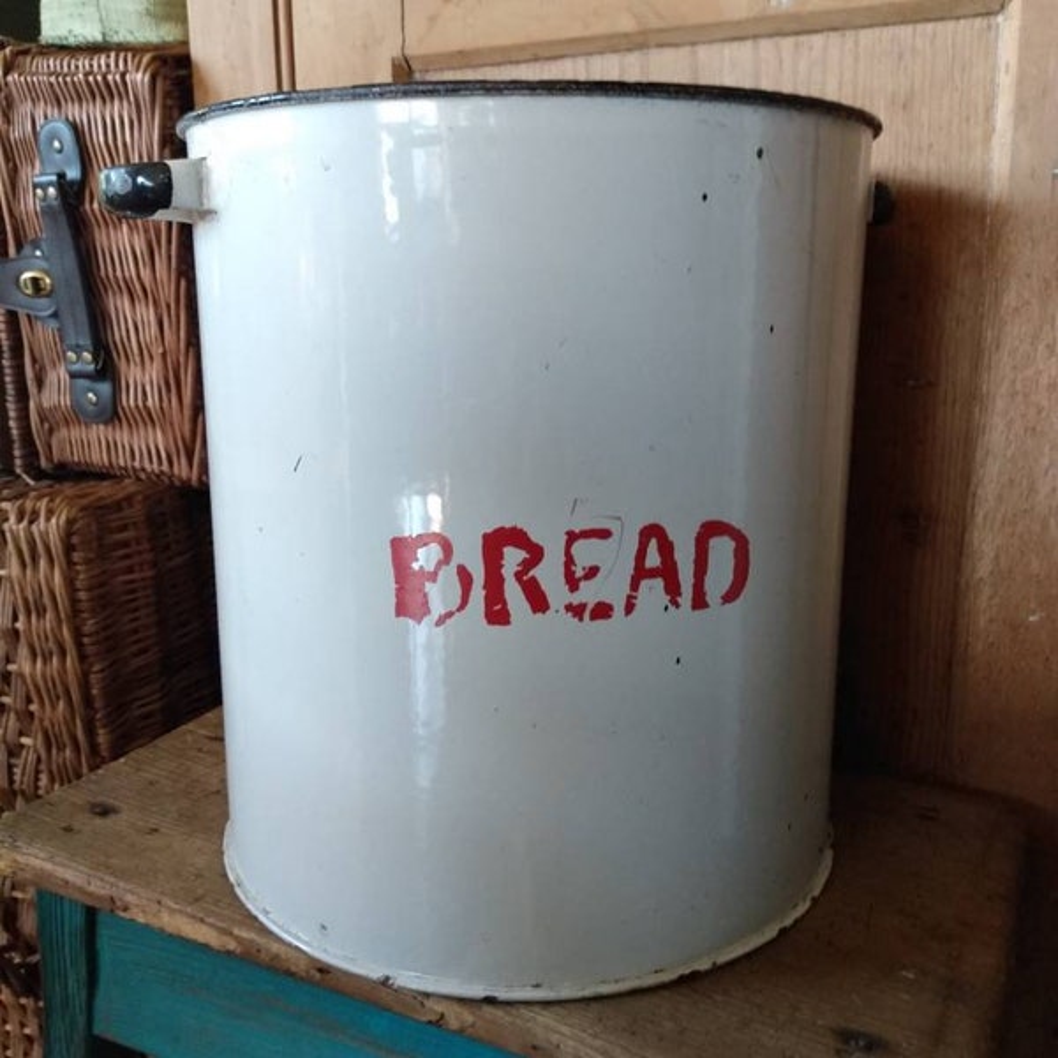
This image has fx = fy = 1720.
Edge to edge, the enamel bread bin at [528, 514] spans 281 mm.
The actual length of the enamel bread bin at [528, 514] is close to 411 mm.
The distance from the camera to the enamel bread bin at [528, 514] is 758 mm.
